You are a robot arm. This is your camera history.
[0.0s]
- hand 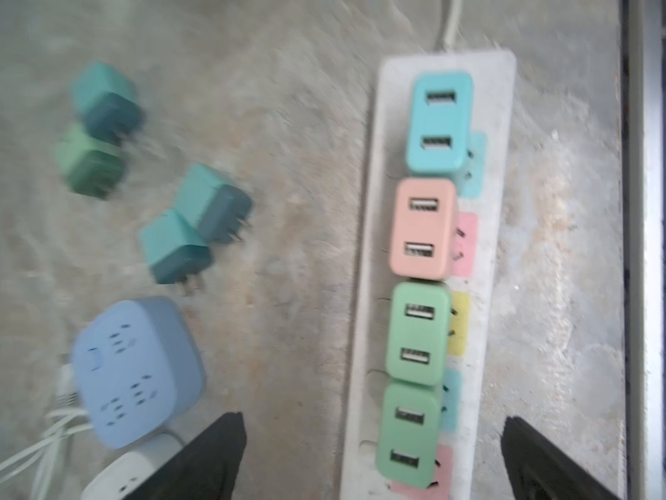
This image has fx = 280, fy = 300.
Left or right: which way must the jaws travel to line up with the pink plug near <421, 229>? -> right
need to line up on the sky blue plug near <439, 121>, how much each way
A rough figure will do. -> right: 3 cm and up: 9 cm
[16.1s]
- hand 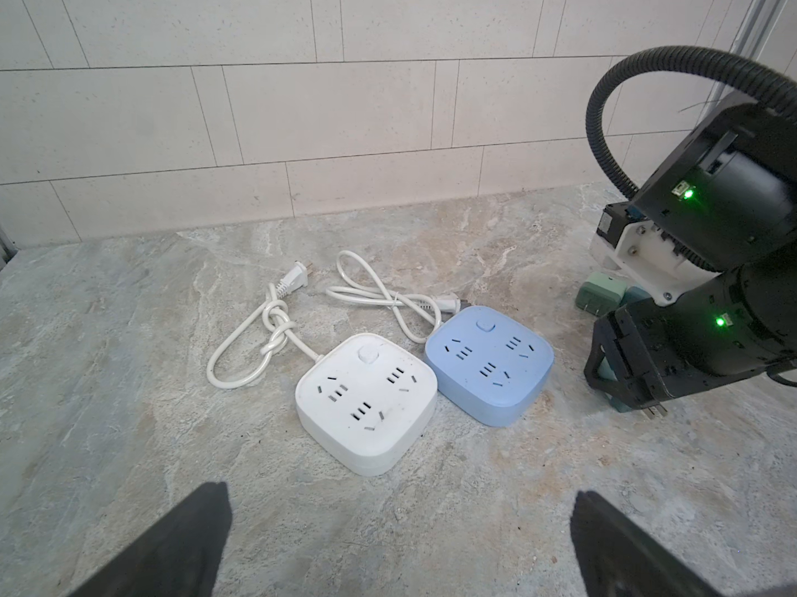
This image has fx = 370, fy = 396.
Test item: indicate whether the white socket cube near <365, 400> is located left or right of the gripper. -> left
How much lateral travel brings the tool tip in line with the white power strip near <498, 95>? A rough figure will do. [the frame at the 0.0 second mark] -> right: 7 cm
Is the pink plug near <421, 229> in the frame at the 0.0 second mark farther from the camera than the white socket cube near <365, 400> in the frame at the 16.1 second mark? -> no
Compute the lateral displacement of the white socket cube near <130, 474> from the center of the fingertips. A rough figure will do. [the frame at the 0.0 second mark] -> left: 19 cm
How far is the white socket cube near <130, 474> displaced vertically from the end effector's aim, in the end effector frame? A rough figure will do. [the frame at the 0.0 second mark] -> down: 15 cm
